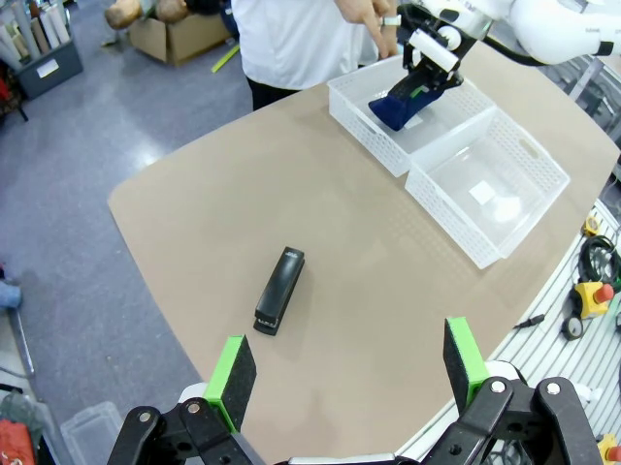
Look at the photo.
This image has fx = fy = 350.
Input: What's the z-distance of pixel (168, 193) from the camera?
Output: 0.552 m.
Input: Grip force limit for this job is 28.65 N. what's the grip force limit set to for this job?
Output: The grip force limit is 28.65 N.
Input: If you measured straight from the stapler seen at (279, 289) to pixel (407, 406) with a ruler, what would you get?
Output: 0.237 m.
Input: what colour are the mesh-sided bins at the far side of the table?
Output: The bins are white.
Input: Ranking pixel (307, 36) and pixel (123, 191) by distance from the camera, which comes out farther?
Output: Pixel (307, 36).
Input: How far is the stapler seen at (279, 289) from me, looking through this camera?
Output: 0.445 m.
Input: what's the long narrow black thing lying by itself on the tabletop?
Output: It's a stapler.
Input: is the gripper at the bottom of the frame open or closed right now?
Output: It's open.
